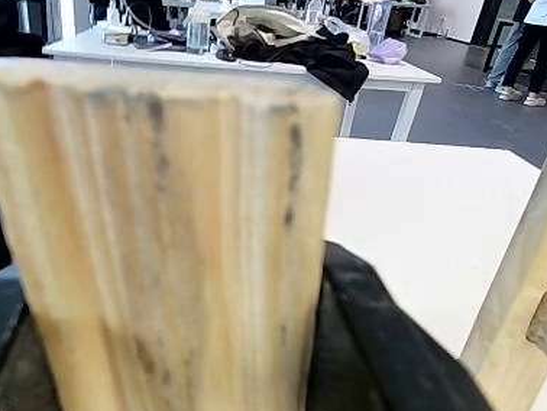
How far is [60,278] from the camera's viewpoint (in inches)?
2.36

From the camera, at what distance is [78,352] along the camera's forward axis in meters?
0.064

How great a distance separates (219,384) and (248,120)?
0.137ft

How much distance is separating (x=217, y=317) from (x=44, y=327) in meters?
0.027

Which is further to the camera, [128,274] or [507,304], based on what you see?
[507,304]

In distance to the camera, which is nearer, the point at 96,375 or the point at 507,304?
the point at 96,375

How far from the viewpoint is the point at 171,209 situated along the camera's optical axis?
0.194ft

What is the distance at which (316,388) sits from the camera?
0.073 m

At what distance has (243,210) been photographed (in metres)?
0.061

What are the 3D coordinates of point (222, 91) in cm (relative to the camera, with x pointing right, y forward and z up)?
(-0.7, 5.7, 1.5)

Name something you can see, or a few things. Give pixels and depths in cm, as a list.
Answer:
- leg [161,282]: 6.2 cm

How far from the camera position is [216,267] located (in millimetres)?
63

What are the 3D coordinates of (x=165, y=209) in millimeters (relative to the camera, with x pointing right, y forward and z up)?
(-15, 59, -1)

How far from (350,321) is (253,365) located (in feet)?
0.056

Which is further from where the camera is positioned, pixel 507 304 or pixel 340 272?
pixel 507 304

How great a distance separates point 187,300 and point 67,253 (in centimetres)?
1.9

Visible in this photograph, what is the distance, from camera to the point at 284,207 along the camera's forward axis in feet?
0.204

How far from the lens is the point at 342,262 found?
76 millimetres
